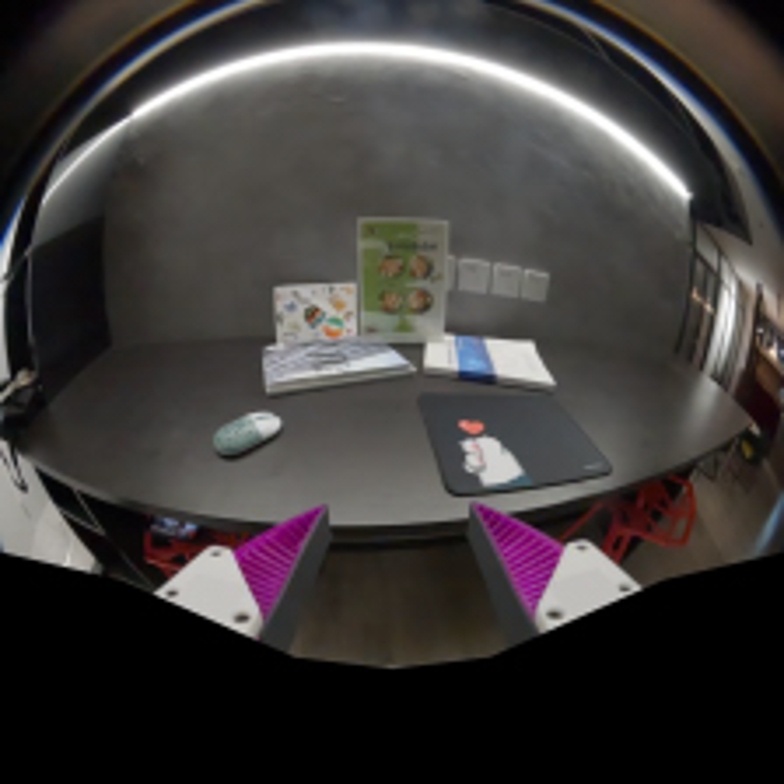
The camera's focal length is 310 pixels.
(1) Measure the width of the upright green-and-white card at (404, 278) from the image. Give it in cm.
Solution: 21.1 centimetres wide.
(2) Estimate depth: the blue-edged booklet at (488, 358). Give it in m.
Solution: It's roughly 0.683 metres from the lens.
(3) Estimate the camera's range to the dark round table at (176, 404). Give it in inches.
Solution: Estimated at 18.4 inches.
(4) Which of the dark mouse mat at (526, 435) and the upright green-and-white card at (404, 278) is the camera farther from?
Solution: the upright green-and-white card
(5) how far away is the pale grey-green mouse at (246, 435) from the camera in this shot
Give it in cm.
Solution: The camera is 38.6 centimetres from the pale grey-green mouse at (246, 435).
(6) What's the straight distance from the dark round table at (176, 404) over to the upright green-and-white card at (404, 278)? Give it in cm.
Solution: It comes to 57.0 centimetres.
